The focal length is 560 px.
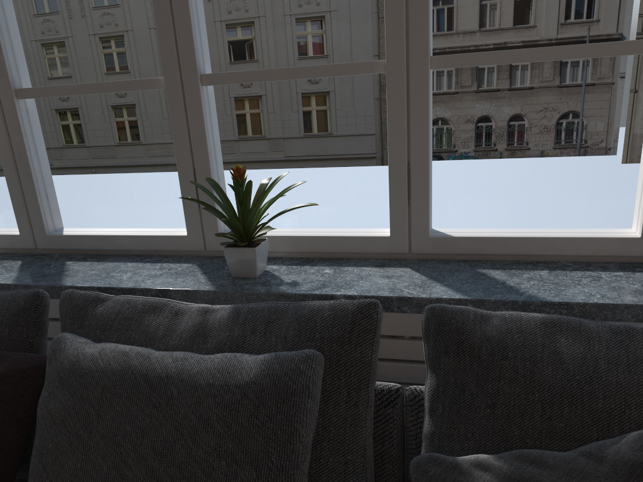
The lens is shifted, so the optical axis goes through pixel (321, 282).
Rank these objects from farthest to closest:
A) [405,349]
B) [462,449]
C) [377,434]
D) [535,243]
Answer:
[535,243], [405,349], [377,434], [462,449]

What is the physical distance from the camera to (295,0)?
174ft

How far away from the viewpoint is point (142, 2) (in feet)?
180

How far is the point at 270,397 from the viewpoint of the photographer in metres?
1.09

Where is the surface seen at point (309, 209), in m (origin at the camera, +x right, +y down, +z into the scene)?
(-1.09, -6.54, 49.40)

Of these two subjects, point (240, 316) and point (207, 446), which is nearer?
point (207, 446)

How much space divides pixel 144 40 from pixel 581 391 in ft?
207

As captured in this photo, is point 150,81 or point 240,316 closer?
point 240,316

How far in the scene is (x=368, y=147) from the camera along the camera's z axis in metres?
55.4

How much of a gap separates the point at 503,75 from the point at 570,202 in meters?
15.3

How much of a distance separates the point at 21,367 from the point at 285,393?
0.66 meters

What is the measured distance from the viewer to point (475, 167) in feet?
168

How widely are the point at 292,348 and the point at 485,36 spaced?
55548 mm

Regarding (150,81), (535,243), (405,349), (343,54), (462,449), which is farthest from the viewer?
(343,54)

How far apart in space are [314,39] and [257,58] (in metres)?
6.07

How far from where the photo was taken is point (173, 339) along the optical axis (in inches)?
50.4

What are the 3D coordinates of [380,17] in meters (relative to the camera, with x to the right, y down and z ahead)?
(5.51, -24.61, 51.57)

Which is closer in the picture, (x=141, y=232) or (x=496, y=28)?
(x=141, y=232)

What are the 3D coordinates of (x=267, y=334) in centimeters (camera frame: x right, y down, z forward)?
(-12, 11, 124)

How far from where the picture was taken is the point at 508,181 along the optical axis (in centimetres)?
4698

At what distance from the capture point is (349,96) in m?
54.7

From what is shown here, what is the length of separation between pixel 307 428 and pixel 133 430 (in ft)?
1.19

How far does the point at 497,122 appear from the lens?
51414 mm
